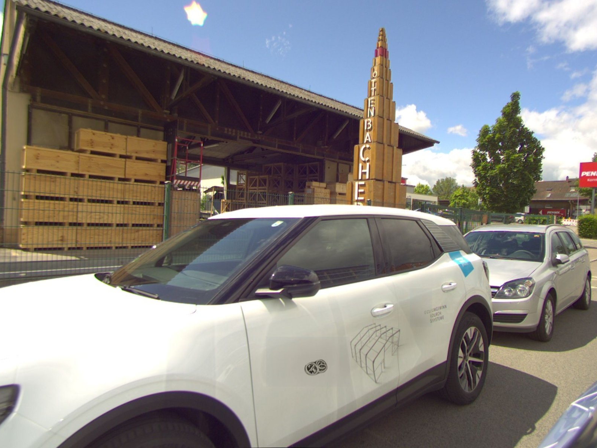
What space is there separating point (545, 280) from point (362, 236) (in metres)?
3.50

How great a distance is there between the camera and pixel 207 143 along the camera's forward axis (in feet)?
65.6

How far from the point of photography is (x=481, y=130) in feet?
77.3

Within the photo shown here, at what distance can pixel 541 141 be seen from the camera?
74.4ft

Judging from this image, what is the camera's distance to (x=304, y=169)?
86.1 feet

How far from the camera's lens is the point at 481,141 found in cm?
2337

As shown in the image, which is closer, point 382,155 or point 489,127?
point 382,155

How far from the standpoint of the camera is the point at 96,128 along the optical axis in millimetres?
11958

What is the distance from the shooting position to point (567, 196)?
78.1 m

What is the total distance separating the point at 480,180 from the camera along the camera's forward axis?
80.4 feet

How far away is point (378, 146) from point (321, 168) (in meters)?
9.34

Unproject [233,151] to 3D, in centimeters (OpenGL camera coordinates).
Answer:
(-453, 481, -2535)

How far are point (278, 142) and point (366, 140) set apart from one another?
7480 millimetres

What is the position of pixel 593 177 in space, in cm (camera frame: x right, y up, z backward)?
(2405, 369, -3108)

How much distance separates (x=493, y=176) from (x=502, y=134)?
248cm

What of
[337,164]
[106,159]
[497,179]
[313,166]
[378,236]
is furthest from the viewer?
[313,166]

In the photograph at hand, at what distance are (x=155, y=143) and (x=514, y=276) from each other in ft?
37.0

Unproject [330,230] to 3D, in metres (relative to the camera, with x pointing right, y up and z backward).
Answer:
(0.22, -0.04, -2.55)

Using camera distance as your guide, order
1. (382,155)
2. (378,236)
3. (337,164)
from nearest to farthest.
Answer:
(378,236)
(382,155)
(337,164)

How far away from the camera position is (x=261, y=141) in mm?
16472

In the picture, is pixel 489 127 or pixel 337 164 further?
pixel 489 127

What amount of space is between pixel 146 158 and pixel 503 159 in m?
21.8

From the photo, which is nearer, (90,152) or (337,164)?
(90,152)
